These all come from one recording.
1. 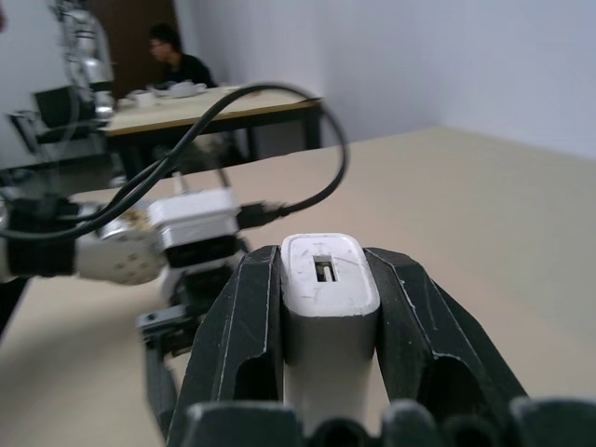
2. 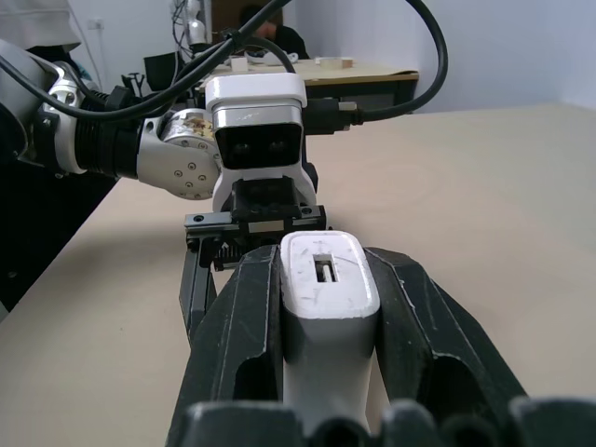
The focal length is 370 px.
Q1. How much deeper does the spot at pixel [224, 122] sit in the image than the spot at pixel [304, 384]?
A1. 8.9 cm

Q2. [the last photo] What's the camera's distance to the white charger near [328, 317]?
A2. 7.5 cm

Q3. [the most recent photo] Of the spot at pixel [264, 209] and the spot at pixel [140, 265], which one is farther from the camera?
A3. The spot at pixel [140, 265]

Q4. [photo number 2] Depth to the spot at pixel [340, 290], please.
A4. 8.1 cm

